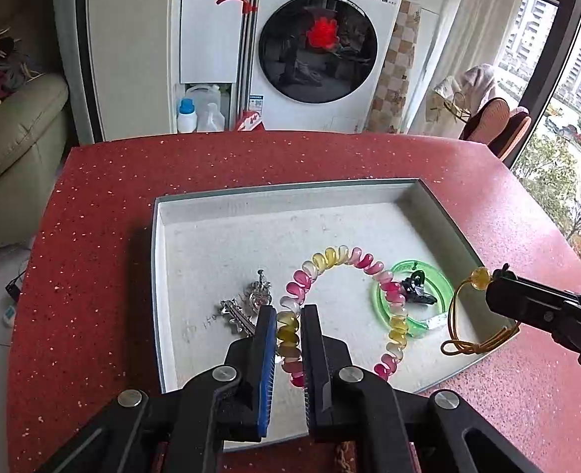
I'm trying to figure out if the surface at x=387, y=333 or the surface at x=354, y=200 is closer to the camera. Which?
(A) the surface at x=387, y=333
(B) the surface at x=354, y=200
A
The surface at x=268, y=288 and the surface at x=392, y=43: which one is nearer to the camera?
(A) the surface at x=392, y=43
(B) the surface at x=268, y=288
B
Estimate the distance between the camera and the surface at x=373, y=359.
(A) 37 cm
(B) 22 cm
B
